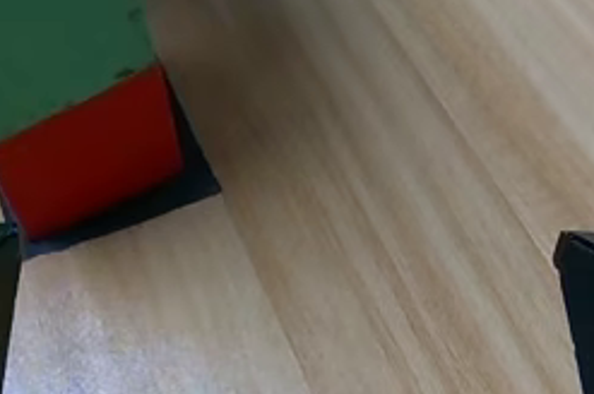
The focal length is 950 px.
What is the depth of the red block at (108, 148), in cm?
19.7
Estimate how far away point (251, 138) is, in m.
0.221
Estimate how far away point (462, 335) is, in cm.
18.6
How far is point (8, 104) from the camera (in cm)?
17.2
